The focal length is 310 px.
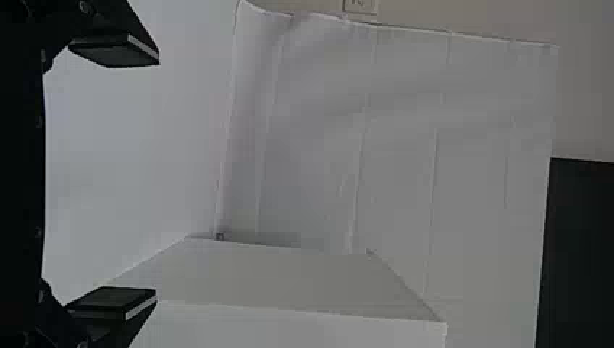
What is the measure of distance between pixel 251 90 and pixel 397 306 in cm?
73.2

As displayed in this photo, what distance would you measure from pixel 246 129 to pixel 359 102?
34.7 centimetres

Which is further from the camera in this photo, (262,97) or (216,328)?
(262,97)

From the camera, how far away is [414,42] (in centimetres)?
95.3

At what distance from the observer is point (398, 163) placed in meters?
0.938

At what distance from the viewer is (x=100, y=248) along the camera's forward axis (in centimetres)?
36.2

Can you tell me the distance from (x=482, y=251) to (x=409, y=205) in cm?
26.8

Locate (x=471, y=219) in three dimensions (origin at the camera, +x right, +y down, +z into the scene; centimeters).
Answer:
(50.0, 13.1, 94.3)

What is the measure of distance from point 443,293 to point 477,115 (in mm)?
550

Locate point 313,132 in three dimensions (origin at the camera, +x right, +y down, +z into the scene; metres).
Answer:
(0.022, -0.129, 0.930)

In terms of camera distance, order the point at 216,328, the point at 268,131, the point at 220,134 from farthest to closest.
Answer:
the point at 268,131, the point at 220,134, the point at 216,328

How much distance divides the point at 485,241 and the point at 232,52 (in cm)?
93.7

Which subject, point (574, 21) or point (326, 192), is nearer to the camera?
point (326, 192)

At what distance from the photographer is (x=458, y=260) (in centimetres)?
93.7

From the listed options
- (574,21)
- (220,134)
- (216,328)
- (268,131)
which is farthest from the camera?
(574,21)

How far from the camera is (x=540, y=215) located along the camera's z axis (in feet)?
3.126

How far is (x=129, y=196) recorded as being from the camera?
0.418 metres

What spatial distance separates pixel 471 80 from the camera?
95.6 centimetres

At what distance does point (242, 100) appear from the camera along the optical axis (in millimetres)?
921

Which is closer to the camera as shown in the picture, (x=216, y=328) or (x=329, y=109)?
(x=216, y=328)

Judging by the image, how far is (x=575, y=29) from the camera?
1.121 m

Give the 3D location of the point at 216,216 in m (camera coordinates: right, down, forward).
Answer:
(-0.254, 0.114, 0.884)

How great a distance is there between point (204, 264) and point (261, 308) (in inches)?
6.85
